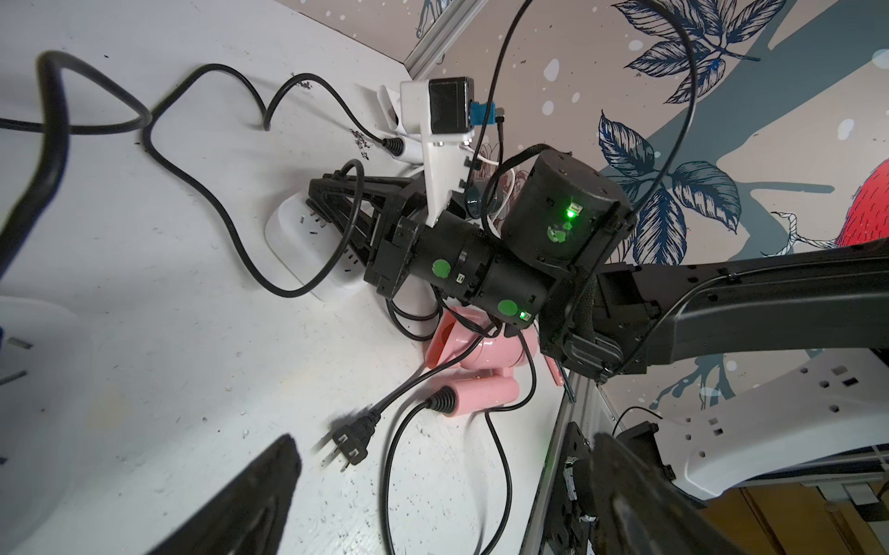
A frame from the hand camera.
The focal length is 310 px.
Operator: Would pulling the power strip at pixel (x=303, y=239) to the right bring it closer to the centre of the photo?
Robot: Yes.
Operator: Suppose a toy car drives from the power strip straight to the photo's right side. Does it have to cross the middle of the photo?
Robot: Yes.
